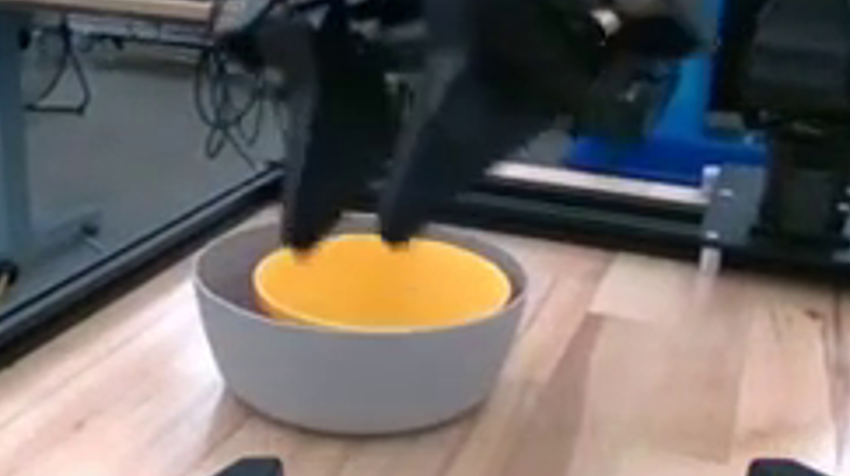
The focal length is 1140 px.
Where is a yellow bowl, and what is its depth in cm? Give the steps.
Location: (383, 285)
Edges: (253, 280), (505, 280)
Span in pixels = 505 - 253 = 252 px
Physical span ≈ 12.6 cm
Distance = focal length · physical span / span in pixels = 1140 · 12.6 / 252 = 57.0 cm
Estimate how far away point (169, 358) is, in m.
0.582
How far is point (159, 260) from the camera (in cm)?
71.5
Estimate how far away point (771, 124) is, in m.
0.715
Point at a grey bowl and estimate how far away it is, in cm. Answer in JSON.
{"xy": [337, 376], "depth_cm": 50.7}
